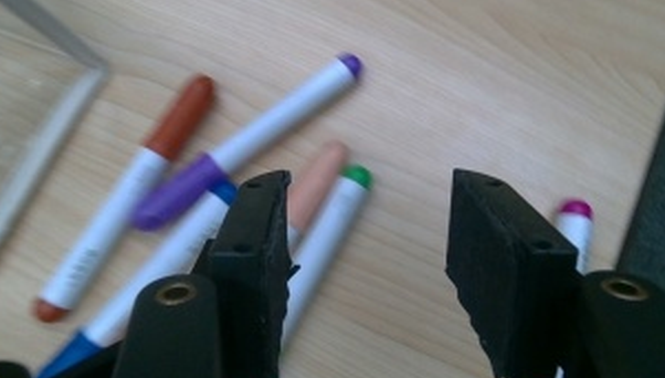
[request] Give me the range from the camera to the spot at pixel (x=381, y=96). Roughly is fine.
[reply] About 25 centimetres.
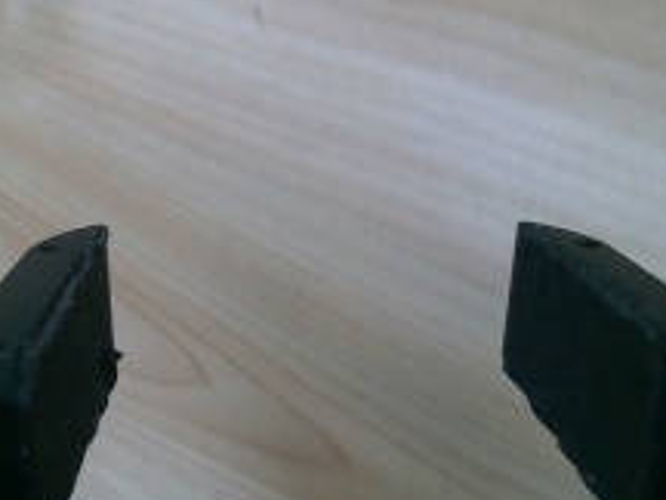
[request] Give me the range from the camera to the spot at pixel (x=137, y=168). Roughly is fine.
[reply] About 19 centimetres.
